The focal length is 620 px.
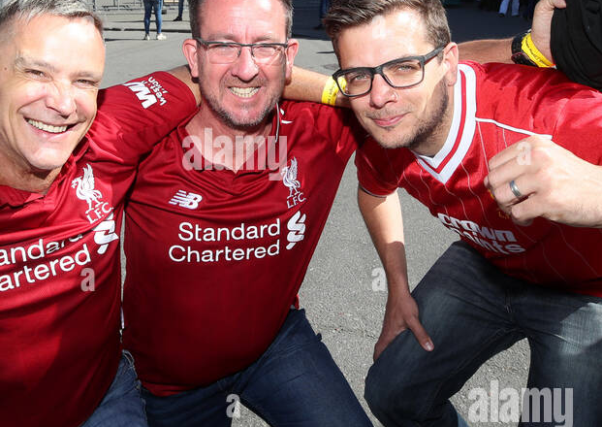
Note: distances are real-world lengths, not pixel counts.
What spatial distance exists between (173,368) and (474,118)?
1.55m

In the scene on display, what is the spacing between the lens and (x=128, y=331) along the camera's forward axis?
2.67 meters

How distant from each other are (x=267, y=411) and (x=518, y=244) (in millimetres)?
1208

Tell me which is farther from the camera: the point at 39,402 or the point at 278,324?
the point at 278,324

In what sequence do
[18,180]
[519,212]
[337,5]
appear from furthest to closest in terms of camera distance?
[337,5] > [18,180] > [519,212]

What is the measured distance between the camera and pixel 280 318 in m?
2.72

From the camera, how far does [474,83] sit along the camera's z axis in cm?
243

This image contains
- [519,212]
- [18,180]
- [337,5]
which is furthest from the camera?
[337,5]

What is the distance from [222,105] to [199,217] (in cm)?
49

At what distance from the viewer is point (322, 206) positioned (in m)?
2.80

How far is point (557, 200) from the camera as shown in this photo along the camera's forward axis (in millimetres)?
1493

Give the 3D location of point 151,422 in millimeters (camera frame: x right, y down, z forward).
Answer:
(-646, 895, 2641)

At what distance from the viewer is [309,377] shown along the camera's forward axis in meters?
2.63

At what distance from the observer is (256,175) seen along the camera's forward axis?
259cm

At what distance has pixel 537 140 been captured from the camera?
5.04 feet

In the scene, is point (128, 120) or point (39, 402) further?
point (128, 120)

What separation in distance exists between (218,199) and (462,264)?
1.11m

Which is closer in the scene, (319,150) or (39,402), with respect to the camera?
(39,402)

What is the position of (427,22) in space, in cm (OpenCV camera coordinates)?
(45, -69, 231)

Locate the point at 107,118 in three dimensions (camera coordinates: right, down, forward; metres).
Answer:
(-0.78, -0.38, 2.42)

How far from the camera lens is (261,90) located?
259cm

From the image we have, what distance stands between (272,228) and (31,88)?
109 centimetres

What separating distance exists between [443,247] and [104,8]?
2007 cm
